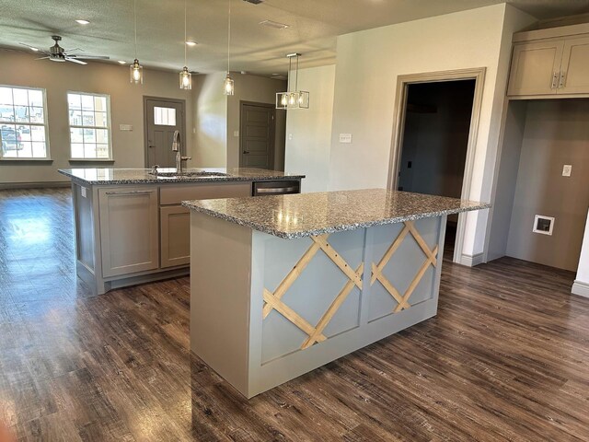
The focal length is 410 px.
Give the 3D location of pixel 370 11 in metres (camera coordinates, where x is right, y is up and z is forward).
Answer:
(0.82, 2.26, 4.38)

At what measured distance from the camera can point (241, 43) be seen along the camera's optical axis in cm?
620

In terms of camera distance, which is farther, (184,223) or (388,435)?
(184,223)

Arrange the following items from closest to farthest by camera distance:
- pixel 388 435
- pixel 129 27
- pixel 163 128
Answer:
pixel 388 435, pixel 129 27, pixel 163 128

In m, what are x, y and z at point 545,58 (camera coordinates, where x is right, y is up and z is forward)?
(2.44, 1.58, 3.94)

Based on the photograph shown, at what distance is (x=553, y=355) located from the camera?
260 centimetres

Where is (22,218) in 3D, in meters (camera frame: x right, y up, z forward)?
(-3.82, 0.03, 5.70)

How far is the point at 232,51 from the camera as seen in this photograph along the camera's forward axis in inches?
267

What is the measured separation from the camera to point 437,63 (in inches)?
176

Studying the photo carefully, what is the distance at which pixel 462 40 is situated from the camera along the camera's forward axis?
425cm

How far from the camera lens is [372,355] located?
2.52m

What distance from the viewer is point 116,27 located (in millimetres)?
5559

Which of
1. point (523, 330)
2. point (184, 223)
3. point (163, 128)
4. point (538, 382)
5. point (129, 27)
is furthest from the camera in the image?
point (163, 128)

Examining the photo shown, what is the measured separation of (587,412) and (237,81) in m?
8.55

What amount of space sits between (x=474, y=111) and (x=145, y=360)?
385 centimetres

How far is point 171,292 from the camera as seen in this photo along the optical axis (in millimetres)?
3402

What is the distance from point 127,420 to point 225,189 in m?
2.27

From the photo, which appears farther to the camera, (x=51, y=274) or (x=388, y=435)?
(x=51, y=274)

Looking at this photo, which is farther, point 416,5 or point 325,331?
point 416,5

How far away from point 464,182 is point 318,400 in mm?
3151

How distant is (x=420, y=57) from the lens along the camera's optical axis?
4621 mm

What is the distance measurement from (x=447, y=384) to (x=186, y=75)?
3281mm

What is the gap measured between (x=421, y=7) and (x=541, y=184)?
7.72 feet
